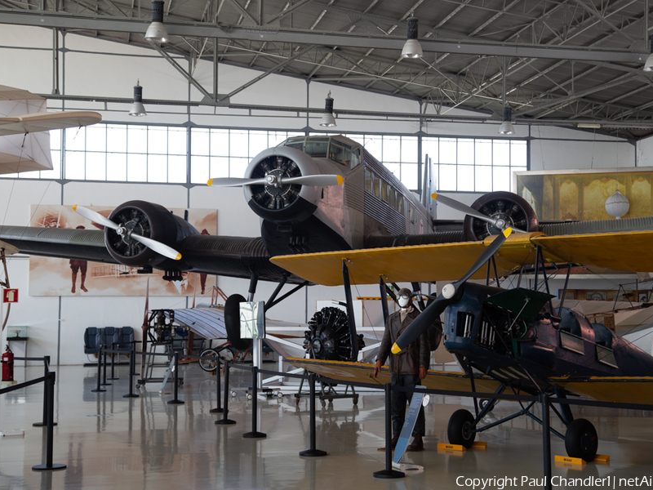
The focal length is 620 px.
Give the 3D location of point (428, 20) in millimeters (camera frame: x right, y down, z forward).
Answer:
(3131, -6871, 18862)

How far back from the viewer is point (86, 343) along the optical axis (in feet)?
72.1

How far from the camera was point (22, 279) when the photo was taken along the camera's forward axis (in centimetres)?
2216

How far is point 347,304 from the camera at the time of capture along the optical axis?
7826 mm

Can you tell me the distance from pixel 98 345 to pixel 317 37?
13.9 metres

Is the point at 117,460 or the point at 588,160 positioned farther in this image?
the point at 588,160

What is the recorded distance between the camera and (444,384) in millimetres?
7904

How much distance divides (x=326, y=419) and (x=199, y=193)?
16003 millimetres

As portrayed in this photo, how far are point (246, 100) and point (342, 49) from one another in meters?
4.76

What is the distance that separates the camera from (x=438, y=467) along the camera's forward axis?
244 inches

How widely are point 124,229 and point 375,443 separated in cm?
638

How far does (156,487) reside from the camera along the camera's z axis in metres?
5.46

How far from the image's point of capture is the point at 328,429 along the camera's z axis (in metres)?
8.53

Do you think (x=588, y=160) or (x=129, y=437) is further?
(x=588, y=160)

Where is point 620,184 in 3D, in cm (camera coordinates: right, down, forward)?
(1227, -250, 2567)

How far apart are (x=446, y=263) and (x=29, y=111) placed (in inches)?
286

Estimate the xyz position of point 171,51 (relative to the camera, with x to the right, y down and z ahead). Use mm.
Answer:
(-5952, -7462, 23853)

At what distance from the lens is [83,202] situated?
2288cm

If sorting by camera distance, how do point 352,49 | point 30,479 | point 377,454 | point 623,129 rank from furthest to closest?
point 623,129 → point 352,49 → point 377,454 → point 30,479

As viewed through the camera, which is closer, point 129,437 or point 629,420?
point 129,437

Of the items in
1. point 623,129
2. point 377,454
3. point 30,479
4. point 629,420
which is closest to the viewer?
point 30,479

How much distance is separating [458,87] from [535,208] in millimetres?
6351

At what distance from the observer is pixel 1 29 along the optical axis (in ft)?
74.3
